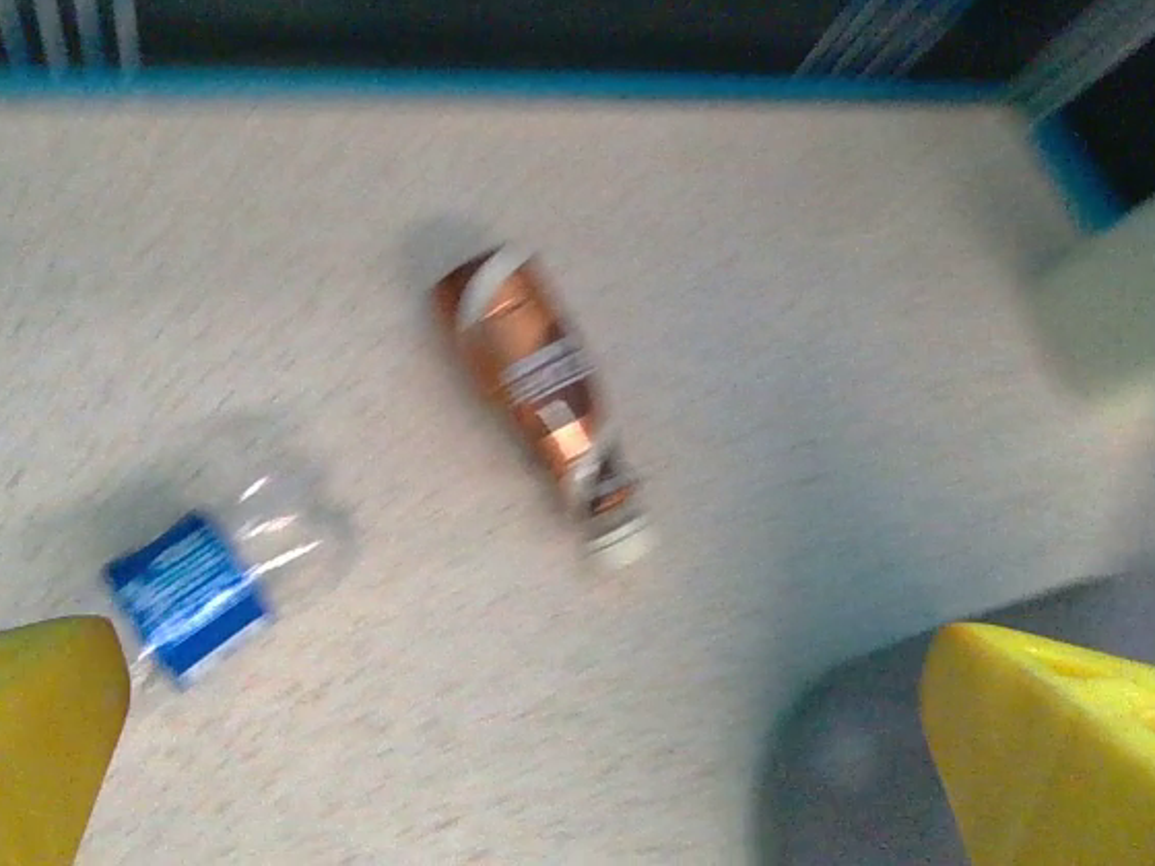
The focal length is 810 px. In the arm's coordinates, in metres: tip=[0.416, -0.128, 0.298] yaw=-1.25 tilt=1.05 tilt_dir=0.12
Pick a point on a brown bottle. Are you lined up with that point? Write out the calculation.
Brown bottle: at (539, 394)
Going straight down, the gripper lands at: (293, 791)
Gap right in the picture: about 0.082 m
Gap up in the picture: about 0.165 m
Picture right, in the arm's axes = (cos(yaw), sin(yaw)) = (cos(-1.25), sin(-1.25)) = (0.315, -0.949)
Picture up, in the arm's axes = (-sin(yaw), cos(yaw)) = (0.949, 0.315)
Move = gap right * picture right + gap up * picture up = 0.082 * (0.315, -0.949) + 0.165 * (0.949, 0.315) = (0.182, -0.026) m
Target = tip + move = (0.416, -0.128) + (0.182, -0.026) = (0.598, -0.154) m
Length of the move = sqrt(0.182^2 + (-0.026)^2) = 0.184 m
Lined up (within 0.02 m)? 0.184 >= 0.02, so no
